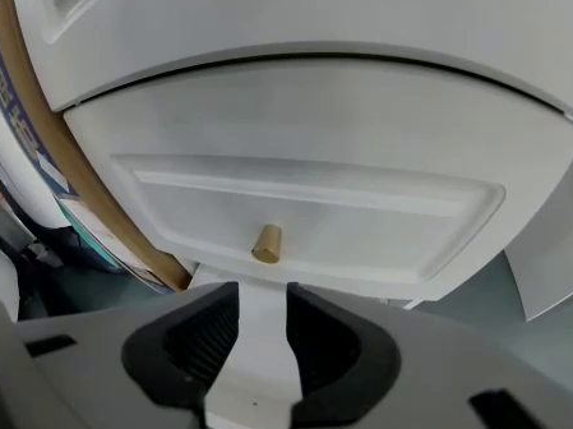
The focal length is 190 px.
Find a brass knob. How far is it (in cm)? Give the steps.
Pixel: (267, 243)
Edges: (264, 262), (269, 224)
Size in the image = √((269 - 264)² + (262 - 224)²) = 38 px
Real size ≈ 2.7 cm
Distance from the camera = focal length · real size / size in the image = 190 · 2.7 / 38 = 13.5 cm
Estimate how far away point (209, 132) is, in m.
0.097
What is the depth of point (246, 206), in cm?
13.2
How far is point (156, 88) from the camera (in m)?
0.086
